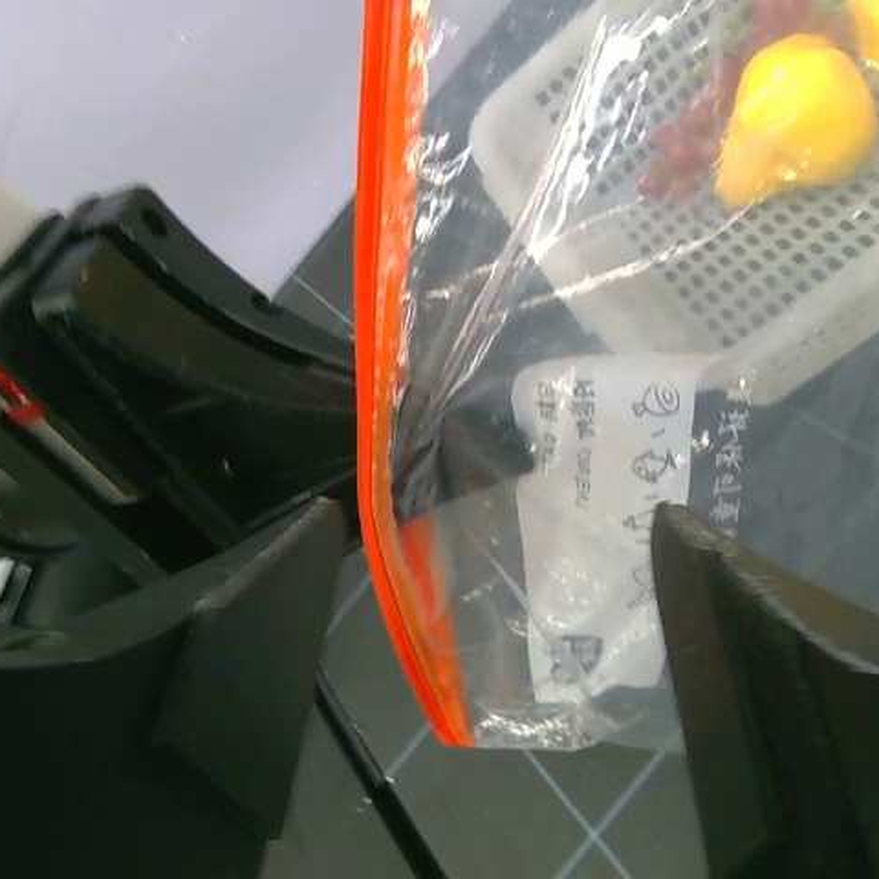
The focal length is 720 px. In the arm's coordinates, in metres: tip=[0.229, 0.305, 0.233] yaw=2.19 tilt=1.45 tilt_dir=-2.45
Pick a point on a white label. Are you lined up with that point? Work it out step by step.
White label: pixel (607, 420)
Going straight down, the gripper lands at: (758, 710)
Offset right in the image ≈ 0.012 m, ignoring height (the point only appears left of the landing spot because of the viewpoint)
Offset up in the image ≈ 0.043 m
Image right, in the arm's axes = (cos(yaw), sin(yaw)) = (cos(2.19), sin(2.19)) = (-0.580, 0.814)
Image up, in the arm's axes = (-sin(yaw), cos(yaw)) = (-0.814, -0.580)
Move = offset right * image right + offset up * image up = 0.012 * (-0.580, 0.814) + 0.043 * (-0.814, -0.580) = (-0.042, -0.015) m
Target = tip + move = (0.229, 0.305) + (-0.042, -0.015) = (0.187, 0.290) m
Length of the move = sqrt((-0.042)^2 + (-0.015)^2) = 0.045 m
Lined up (within 0.02 m)? 0.045 >= 0.02, so no
